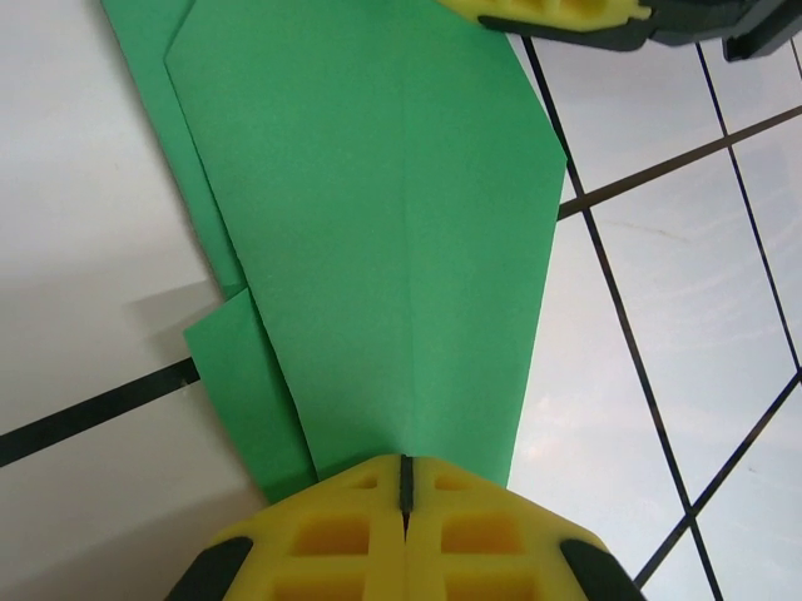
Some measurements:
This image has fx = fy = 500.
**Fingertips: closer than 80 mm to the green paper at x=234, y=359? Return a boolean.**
True

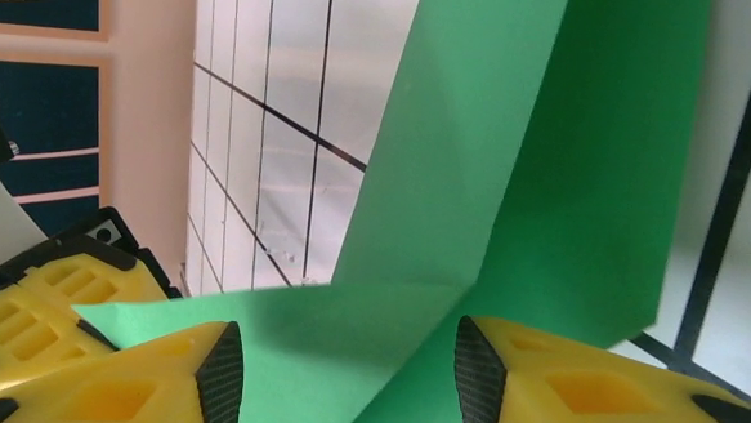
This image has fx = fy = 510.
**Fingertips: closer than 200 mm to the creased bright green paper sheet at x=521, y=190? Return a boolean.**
True

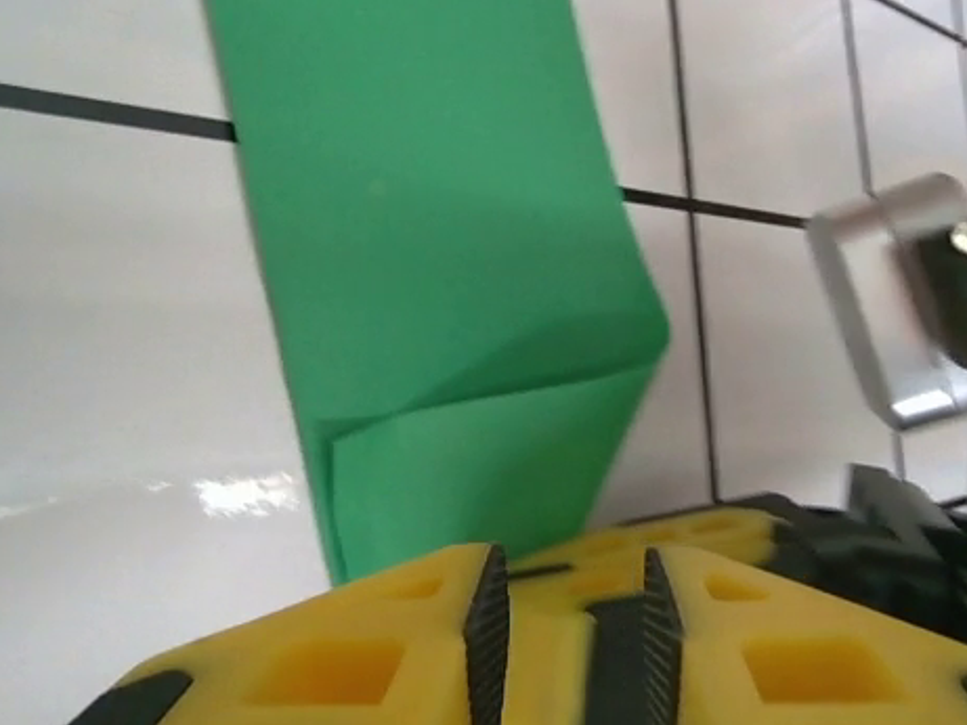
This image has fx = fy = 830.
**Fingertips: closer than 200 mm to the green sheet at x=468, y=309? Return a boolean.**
True

